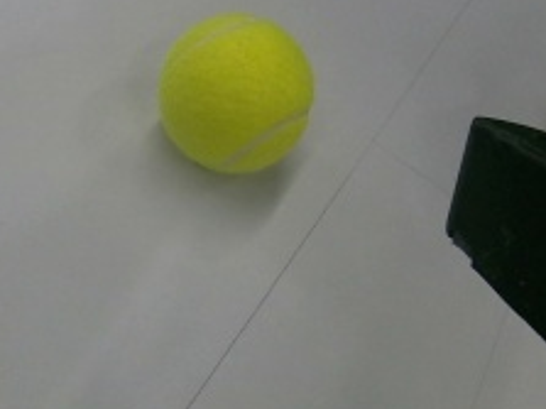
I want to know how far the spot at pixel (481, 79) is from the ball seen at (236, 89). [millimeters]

~209 mm

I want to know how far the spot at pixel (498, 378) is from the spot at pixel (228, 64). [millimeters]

~173 mm

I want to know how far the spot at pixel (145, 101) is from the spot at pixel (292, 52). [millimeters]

~80 mm

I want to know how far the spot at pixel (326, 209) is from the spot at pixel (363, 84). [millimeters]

~92 mm

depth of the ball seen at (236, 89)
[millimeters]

~198 mm

